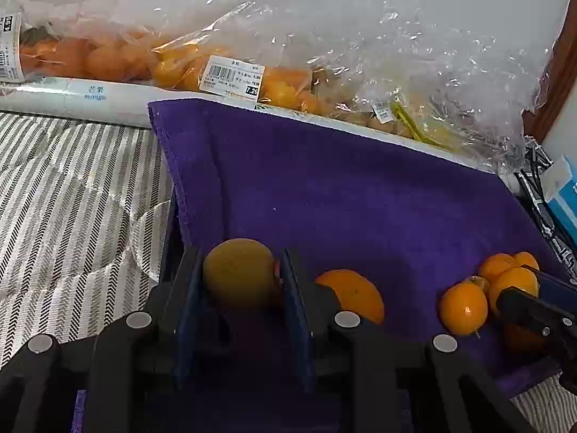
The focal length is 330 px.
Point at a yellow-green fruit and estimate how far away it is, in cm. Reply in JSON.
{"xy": [239, 266], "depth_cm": 10.9}
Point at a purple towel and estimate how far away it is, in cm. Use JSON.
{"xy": [408, 218], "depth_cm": 23.7}
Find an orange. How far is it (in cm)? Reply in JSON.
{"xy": [358, 296], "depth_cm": 13.5}
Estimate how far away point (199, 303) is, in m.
0.110
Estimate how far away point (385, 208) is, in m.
0.240
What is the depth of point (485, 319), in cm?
14.8
